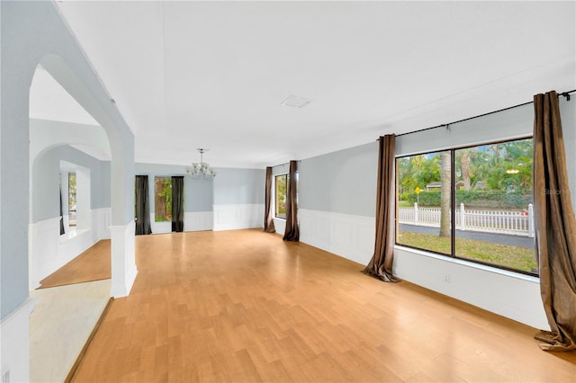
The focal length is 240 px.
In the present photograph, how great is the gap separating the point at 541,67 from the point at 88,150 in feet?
25.7

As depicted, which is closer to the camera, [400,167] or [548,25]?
[548,25]

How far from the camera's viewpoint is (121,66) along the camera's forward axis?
2107 millimetres

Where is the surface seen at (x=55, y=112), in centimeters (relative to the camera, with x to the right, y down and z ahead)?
(-333, -113, 338)

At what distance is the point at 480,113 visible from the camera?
2.94 m

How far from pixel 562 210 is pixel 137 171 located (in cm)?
924

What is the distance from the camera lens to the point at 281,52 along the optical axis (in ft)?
6.40

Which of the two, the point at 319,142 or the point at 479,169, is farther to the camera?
the point at 319,142

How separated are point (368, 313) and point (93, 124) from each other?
193 inches

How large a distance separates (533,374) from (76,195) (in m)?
8.51

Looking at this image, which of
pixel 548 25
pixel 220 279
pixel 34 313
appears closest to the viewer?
pixel 548 25

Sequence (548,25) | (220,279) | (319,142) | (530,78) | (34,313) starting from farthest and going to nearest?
(319,142)
(220,279)
(34,313)
(530,78)
(548,25)

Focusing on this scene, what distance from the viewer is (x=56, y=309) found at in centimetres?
288

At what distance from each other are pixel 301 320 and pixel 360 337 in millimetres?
650

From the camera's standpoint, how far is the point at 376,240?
4.14m

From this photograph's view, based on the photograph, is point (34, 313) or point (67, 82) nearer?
point (67, 82)

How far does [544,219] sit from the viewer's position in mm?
2326

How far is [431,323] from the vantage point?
8.54ft

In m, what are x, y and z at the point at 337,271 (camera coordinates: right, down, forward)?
(0.88, 1.45, 4.25)

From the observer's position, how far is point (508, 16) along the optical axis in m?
1.57

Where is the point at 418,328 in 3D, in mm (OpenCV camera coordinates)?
(1389, 1455, 2502)

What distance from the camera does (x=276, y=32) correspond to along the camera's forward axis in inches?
67.2

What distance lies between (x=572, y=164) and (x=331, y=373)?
119 inches
